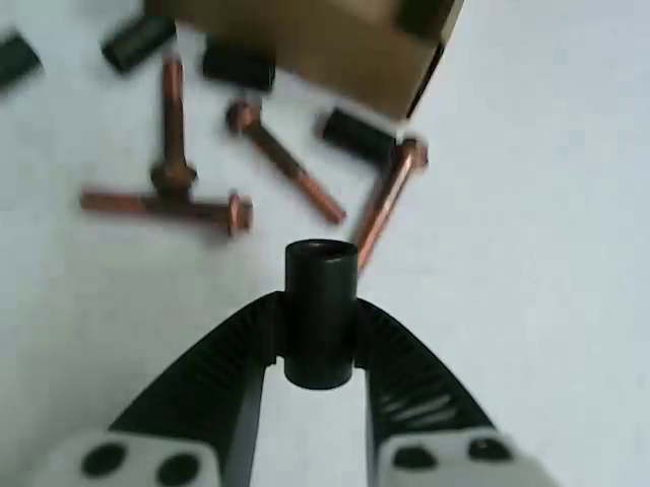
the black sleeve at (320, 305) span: 43mm.
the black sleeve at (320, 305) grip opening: 18mm.
